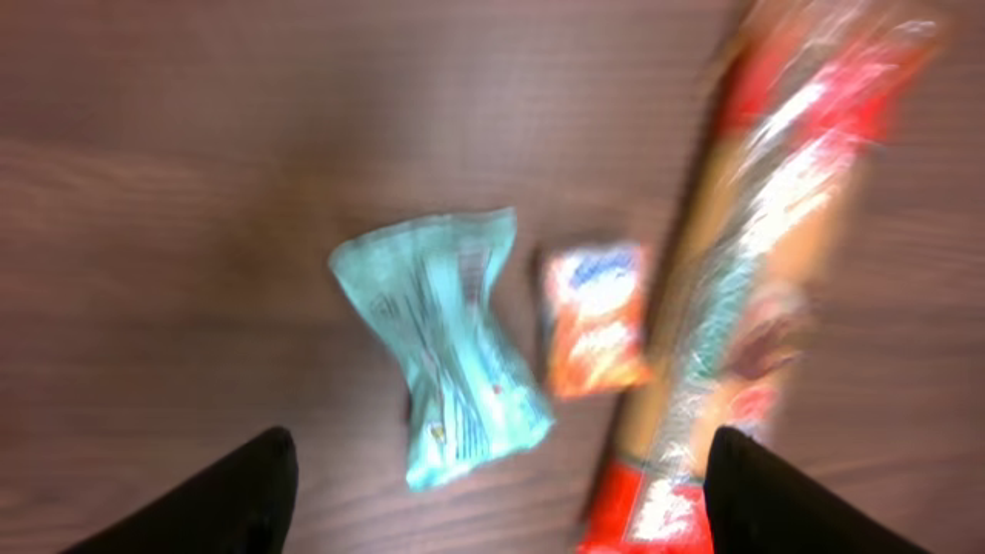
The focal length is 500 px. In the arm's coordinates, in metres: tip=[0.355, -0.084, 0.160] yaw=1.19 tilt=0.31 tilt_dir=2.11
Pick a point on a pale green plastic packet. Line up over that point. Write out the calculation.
Pale green plastic packet: at (419, 268)
Going straight down, the gripper lands at: (433, 288)
Offset right in the picture ≈ -0.006 m
Offset up in the picture ≈ 0.007 m
Picture right, in the arm's axes = (cos(yaw), sin(yaw)) = (cos(1.19), sin(1.19)) = (0.372, 0.928)
Picture up, in the arm's axes = (-sin(yaw), cos(yaw)) = (-0.928, 0.372)
Move = offset right · picture right + offset up · picture up = -0.006 · (0.372, 0.928) + 0.007 · (-0.928, 0.372) = (-0.009, -0.003) m
Goal = tip + move = (0.355, -0.084) + (-0.009, -0.003) = (0.346, -0.087) m
Length of the move = √((-0.009)² + (-0.003)²) = 0.009 m
Lined up to begin with (within 0.02 m)? 0.009 < 0.02, so yes
